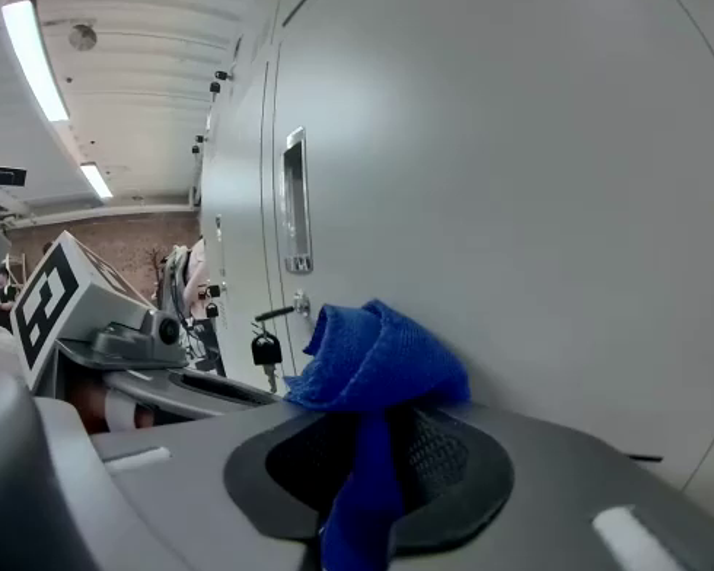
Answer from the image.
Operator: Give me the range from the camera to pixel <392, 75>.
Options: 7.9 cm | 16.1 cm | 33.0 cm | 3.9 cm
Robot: 7.9 cm
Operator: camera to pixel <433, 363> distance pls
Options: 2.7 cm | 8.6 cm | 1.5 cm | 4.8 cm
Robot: 8.6 cm
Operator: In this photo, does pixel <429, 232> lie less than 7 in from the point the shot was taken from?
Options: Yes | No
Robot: Yes
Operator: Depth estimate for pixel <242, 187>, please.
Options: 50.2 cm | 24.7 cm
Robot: 24.7 cm
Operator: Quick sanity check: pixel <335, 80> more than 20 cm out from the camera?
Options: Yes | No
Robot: No
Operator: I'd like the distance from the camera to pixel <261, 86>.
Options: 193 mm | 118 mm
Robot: 193 mm
